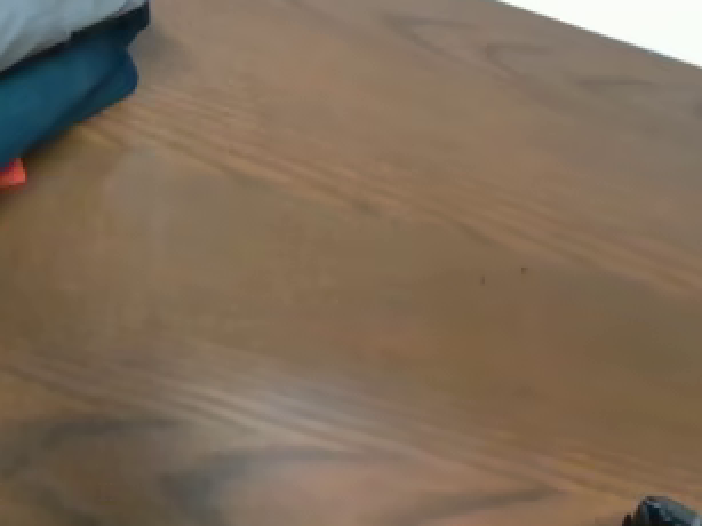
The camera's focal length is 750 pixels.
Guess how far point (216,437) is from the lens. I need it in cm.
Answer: Looks like 36.9 cm.
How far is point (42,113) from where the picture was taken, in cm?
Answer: Depth: 36.8 cm.
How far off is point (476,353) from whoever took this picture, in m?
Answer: Maybe 0.469 m.
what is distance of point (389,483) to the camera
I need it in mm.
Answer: 391 mm, roughly.
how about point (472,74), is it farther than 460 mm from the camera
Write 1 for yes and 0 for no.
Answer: 1
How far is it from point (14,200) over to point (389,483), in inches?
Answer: 10.3 in
